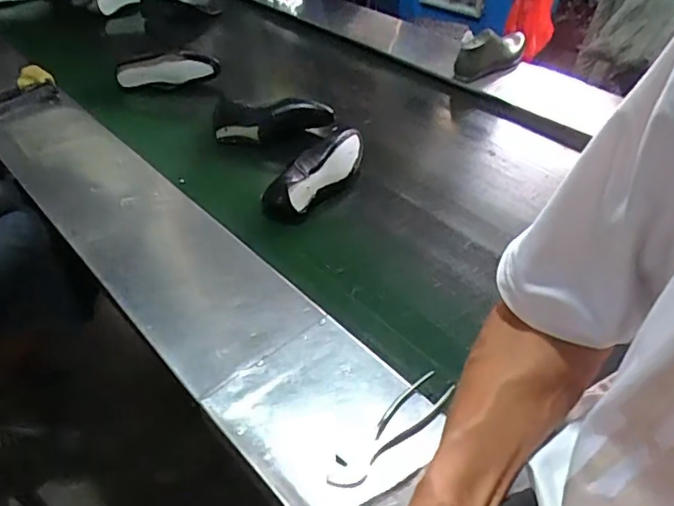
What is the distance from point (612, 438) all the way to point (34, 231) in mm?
1030

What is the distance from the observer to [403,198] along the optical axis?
3.635 feet

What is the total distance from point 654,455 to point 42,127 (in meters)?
1.371

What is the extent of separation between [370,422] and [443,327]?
218 mm

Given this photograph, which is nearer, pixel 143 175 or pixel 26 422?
pixel 143 175

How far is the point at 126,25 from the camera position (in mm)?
1835

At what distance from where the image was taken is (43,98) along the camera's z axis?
1.307m

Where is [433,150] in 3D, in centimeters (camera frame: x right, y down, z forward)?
(21.2, -22.4, 123.7)

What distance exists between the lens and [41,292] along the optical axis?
1.058 metres

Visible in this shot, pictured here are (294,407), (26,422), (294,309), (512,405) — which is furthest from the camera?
(26,422)

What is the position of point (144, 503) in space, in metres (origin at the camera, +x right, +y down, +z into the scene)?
(-0.445, 0.579, 1.301)

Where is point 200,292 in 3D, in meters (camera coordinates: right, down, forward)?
(-0.213, 0.062, 0.878)

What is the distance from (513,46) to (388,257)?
938 millimetres

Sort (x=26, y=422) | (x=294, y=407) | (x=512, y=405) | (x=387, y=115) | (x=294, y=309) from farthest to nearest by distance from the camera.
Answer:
(x=387, y=115) > (x=26, y=422) > (x=294, y=309) > (x=294, y=407) > (x=512, y=405)

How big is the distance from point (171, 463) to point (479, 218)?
2.933 feet

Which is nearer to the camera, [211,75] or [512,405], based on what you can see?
[512,405]

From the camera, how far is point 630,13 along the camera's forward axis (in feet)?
5.222

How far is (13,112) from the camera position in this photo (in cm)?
129.8

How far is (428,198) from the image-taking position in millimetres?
1119

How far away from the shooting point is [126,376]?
1.201 meters

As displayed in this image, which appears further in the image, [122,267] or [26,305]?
[26,305]

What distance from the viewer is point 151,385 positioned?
1.223 metres

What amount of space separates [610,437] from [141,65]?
142.2 centimetres
